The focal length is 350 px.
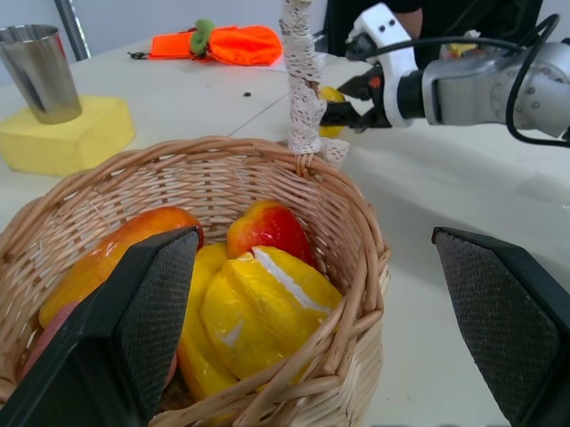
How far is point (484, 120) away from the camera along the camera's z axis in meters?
0.305

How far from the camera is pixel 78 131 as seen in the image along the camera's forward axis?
1.189 feet

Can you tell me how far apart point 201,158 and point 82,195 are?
0.257ft

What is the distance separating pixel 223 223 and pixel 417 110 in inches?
8.37

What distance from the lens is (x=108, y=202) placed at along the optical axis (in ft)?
0.768

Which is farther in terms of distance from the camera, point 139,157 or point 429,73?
point 429,73

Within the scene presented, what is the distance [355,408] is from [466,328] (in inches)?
3.72

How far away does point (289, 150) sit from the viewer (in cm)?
22.4

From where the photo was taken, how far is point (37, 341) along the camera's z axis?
0.643ft

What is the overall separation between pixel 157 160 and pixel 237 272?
0.344 ft

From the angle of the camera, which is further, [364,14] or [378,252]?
[364,14]

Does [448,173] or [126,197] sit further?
[448,173]

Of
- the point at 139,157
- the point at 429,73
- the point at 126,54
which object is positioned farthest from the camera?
the point at 126,54

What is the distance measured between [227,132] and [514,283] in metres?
0.413

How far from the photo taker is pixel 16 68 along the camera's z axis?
332 millimetres

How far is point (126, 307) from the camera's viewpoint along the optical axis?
0.203ft

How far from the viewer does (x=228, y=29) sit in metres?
0.667

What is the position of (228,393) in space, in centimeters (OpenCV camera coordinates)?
(-1.7, 5.5, 10.8)

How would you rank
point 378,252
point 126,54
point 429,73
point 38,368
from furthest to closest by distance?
point 126,54 → point 429,73 → point 378,252 → point 38,368

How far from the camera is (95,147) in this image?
0.374m

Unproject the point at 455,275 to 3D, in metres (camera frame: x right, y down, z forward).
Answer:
(0.045, 0.016, 0.092)

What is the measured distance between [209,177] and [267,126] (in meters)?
0.219

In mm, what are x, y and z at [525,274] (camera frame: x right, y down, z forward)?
(47, 12, 68)
